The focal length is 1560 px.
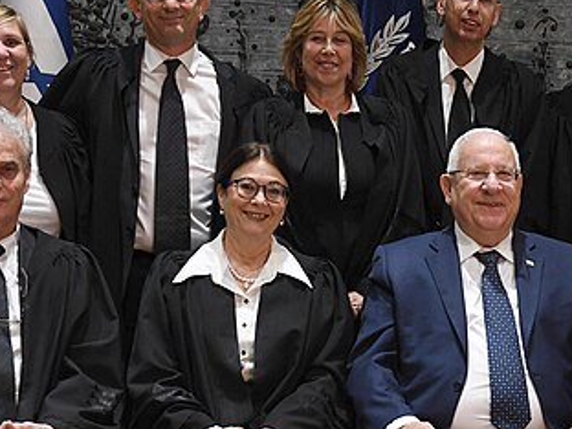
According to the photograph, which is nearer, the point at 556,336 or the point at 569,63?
the point at 556,336

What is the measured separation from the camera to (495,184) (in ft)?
13.4

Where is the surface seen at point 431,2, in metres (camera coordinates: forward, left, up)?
(5.79, -0.54, 0.78)

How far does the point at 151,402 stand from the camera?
4048 mm

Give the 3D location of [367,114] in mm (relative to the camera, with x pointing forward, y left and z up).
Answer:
(4559, -237, 290)

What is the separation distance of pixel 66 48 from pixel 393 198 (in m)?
1.55

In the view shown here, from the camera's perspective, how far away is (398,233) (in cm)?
454

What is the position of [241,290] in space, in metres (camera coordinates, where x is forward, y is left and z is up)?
(4.16, 0.12, -0.20)

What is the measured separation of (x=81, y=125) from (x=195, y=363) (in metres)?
0.96

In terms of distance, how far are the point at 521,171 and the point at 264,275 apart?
2.92 ft

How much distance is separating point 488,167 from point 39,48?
77.2 inches

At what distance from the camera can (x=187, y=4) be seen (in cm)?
462

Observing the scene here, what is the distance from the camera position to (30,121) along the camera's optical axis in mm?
4519

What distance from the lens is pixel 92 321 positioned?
413 centimetres

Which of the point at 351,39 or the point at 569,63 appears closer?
the point at 351,39

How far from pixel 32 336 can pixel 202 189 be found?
2.56ft

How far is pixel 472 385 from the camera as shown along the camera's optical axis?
404cm

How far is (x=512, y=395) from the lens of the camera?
4.01 meters

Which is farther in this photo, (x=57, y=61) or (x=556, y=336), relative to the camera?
(x=57, y=61)

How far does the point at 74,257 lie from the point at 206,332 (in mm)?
400

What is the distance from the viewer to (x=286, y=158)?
14.7 feet
